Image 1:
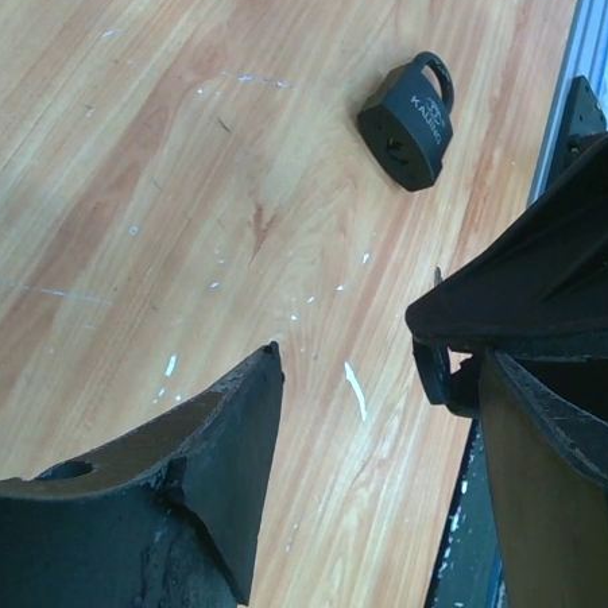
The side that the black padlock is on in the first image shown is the right.
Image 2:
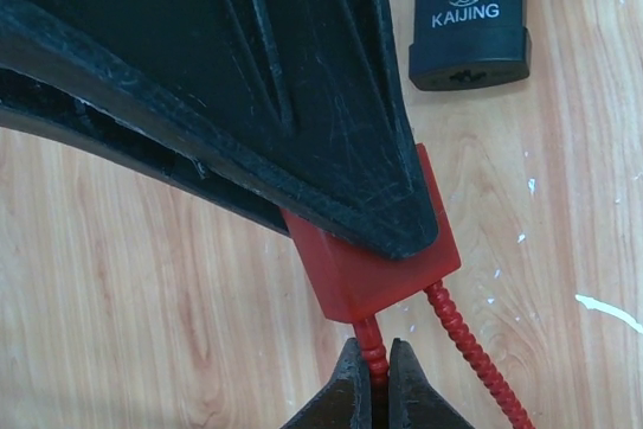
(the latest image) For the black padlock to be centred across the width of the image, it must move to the left.
